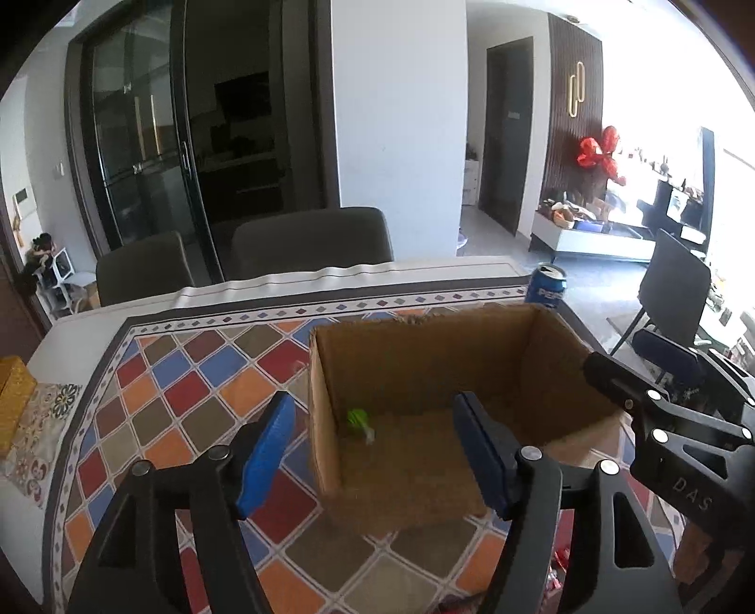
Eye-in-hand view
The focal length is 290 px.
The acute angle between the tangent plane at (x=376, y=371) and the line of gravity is 2 deg.
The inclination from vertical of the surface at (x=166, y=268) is 25 deg.
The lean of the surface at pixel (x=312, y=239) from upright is 27 deg.
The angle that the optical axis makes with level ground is 37 deg.
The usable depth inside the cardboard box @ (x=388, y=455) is 5.6 in.
